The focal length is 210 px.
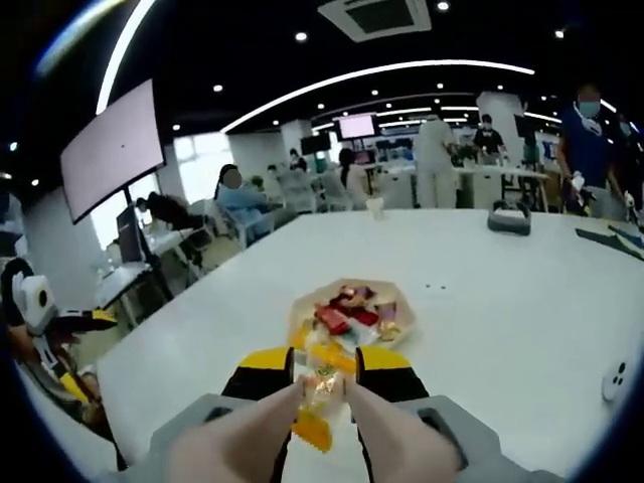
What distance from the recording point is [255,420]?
0.04 metres

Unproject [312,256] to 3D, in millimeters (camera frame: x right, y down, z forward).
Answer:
(-40, 21, 647)

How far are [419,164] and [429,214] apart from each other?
4.741 feet

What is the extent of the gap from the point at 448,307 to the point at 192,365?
1.575 feet

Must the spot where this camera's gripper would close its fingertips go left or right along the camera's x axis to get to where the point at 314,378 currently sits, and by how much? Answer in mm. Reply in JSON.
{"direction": "left", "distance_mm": 18}

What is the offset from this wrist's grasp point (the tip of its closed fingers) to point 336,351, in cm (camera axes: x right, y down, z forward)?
(0.4, 9.2, 15.4)

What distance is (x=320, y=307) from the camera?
1.259 feet

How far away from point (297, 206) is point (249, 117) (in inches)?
129.72

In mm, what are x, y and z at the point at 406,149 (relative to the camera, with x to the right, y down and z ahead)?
(2120, -2643, 4915)

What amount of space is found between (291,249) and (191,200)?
4.61 meters

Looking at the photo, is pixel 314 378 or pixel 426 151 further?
pixel 426 151

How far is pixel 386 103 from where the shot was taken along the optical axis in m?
4.81

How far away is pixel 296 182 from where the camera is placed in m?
2.53

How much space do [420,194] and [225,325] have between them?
7.228ft

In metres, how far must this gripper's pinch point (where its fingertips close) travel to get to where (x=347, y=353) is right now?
0.17

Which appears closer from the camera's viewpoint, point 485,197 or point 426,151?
point 426,151

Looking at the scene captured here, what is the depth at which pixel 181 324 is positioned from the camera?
41.9cm

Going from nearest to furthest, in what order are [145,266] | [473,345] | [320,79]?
[473,345]
[145,266]
[320,79]

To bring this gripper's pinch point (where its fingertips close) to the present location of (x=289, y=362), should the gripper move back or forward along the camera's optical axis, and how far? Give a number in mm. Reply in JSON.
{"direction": "back", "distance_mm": 42}

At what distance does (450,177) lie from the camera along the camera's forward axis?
6.403 feet

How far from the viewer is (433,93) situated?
148.16 inches

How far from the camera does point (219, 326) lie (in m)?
0.40

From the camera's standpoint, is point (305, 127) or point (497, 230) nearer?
point (497, 230)

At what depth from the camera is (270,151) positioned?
5.67 meters

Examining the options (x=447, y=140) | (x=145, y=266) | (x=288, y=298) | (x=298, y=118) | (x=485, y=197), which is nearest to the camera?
(x=288, y=298)

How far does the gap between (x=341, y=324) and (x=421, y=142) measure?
2.10m

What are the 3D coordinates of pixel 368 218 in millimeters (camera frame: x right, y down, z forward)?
(182, -129, 884)
